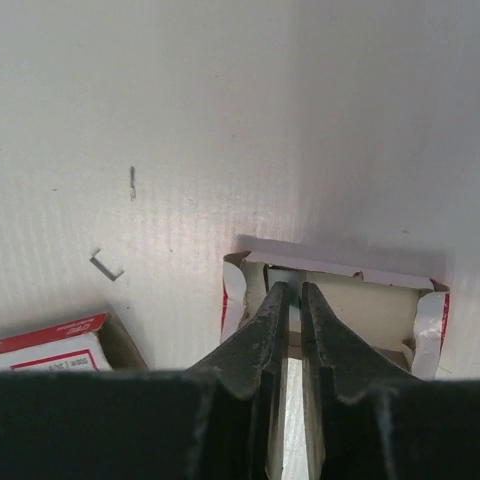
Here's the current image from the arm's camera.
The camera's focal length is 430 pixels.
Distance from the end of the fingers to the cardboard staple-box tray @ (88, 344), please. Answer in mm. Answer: The fingertips are 86mm from the cardboard staple-box tray @ (88, 344).
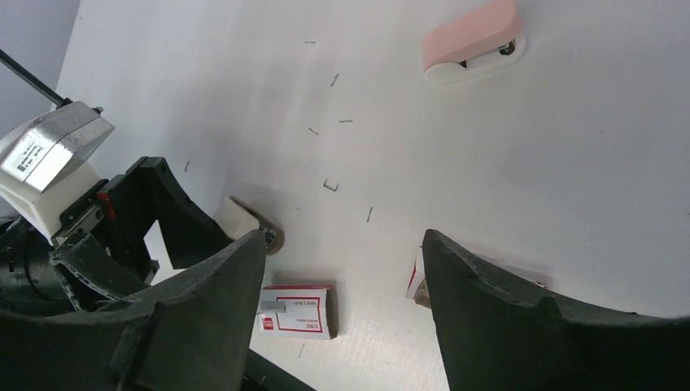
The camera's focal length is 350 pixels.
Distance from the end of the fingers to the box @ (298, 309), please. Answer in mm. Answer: The fingertips are 141mm from the box @ (298, 309).
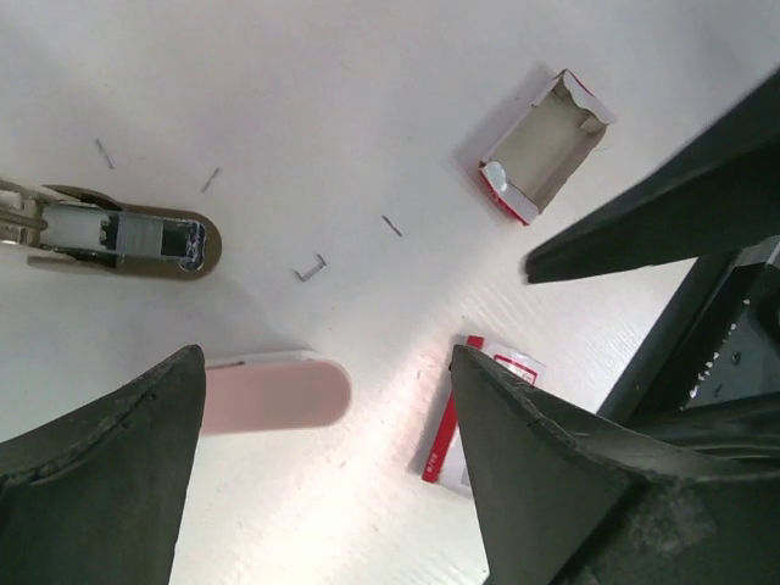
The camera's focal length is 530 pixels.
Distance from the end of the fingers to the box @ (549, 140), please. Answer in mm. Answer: The fingertips are 187mm from the box @ (549, 140).
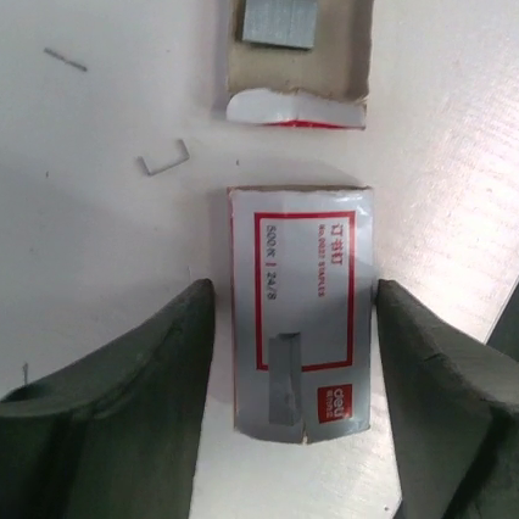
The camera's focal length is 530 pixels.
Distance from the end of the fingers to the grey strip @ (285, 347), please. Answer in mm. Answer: The fingertips are 18mm from the grey strip @ (285, 347).
